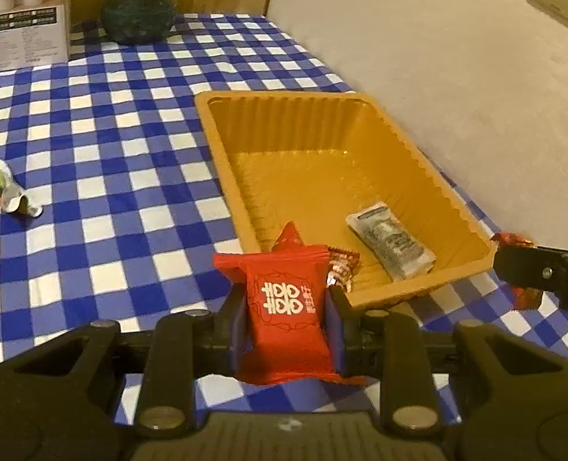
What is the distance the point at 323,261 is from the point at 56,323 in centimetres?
23.5

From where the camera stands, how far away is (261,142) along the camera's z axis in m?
0.472

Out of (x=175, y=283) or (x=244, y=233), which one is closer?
(x=244, y=233)

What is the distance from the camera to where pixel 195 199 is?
1.346ft

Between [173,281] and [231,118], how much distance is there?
7.58 inches

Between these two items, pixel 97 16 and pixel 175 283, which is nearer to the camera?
pixel 175 283

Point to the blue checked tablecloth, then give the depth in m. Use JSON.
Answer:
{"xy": [98, 170], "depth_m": 0.411}

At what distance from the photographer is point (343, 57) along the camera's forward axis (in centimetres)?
64.7

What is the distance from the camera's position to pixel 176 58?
60.5 cm

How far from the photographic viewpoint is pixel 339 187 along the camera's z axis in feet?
1.525

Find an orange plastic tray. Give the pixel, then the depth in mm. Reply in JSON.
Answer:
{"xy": [300, 100], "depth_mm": 460}

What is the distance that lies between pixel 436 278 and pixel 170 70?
46.9 centimetres

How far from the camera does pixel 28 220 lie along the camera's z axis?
13.68 inches

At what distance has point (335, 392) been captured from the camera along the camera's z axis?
0.299 meters

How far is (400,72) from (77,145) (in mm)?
427

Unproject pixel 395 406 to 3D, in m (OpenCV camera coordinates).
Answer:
(0.018, 0.030, 0.066)

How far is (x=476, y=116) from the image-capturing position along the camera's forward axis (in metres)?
0.464

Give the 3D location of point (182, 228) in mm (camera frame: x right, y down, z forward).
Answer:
(-91, -1, 382)

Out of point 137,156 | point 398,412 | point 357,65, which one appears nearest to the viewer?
point 398,412
